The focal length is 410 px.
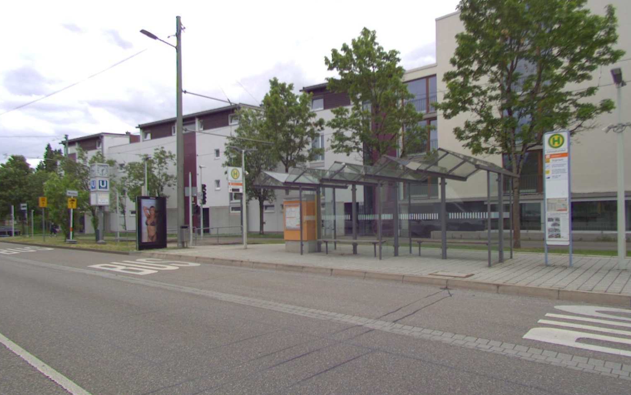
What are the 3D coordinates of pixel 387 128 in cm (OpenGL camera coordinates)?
(357, 335, -2105)

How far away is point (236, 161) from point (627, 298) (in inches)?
1067

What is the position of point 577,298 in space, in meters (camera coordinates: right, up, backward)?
(4.37, -1.63, -6.93)

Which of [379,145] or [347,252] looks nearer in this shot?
[347,252]

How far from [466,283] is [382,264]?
3002mm

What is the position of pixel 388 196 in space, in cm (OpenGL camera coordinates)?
(502, 3, -2871)

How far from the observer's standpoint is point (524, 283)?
25.3 feet

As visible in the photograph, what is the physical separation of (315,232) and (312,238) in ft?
0.70

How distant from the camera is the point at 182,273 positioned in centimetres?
1179

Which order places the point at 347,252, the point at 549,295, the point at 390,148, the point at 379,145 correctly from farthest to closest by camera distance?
1. the point at 390,148
2. the point at 379,145
3. the point at 347,252
4. the point at 549,295

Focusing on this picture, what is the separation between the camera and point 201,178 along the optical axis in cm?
3823

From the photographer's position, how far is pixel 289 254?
14.2 m

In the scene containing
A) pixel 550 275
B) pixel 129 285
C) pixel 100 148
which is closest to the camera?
pixel 550 275

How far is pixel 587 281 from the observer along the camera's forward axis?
766 cm

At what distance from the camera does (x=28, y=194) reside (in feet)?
173

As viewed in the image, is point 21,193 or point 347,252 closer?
point 347,252

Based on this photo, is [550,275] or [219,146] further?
[219,146]

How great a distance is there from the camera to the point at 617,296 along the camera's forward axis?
6.67 metres

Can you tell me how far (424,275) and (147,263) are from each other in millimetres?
10071

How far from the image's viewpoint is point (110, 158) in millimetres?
46499

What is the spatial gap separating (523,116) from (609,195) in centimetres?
617

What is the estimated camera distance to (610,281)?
301 inches

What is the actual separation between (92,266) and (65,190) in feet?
45.6
